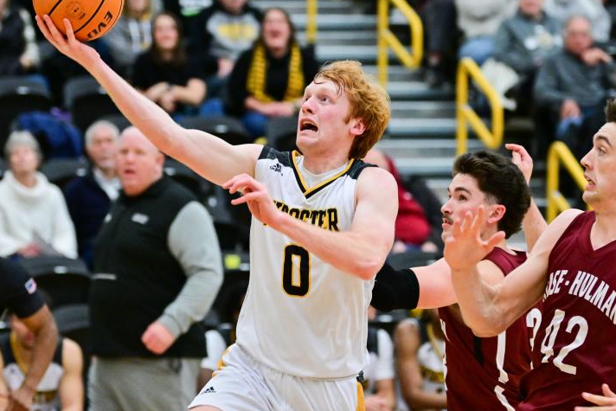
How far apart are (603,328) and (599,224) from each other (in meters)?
0.41

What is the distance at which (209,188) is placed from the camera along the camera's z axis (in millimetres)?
11140

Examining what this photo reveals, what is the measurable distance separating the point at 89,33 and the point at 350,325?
1.58 m

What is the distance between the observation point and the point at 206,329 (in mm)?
9170

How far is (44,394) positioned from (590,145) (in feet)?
16.8

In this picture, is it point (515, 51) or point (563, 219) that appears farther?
point (515, 51)

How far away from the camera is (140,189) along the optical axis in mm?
8150

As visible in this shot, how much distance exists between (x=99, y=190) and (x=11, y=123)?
1.48 meters

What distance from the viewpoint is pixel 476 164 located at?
18.1 ft

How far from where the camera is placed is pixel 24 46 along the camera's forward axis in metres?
12.2

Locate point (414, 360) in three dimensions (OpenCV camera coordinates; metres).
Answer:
(0.71, 1.03, 8.99)

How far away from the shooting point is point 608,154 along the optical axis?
4.86 meters

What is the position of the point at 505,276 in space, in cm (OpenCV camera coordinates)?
(79, 28, 536)

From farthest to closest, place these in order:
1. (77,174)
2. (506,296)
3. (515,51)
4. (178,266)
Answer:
1. (515,51)
2. (77,174)
3. (178,266)
4. (506,296)

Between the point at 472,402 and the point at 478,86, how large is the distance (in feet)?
25.3

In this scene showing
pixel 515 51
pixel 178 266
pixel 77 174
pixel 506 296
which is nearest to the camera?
pixel 506 296

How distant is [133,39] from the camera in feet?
41.5

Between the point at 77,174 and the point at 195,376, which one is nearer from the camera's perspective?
the point at 195,376

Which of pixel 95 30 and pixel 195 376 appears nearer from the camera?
pixel 95 30

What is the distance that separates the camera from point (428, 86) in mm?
14042

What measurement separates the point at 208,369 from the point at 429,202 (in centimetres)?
318

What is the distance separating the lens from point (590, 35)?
41.8ft

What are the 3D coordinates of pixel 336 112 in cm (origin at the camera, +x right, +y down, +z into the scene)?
(12, -39, 565)
